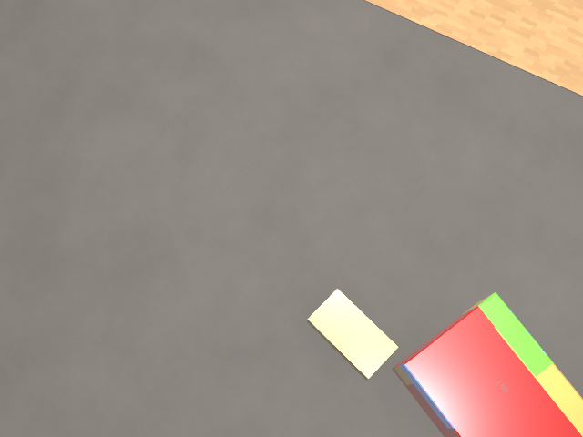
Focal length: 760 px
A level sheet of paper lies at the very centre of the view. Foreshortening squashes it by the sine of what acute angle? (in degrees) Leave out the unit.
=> 76
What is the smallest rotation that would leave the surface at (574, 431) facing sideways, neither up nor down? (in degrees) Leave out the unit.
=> 90
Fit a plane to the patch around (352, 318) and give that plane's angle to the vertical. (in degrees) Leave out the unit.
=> 90
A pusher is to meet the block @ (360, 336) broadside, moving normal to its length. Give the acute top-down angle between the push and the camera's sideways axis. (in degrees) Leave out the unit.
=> 45
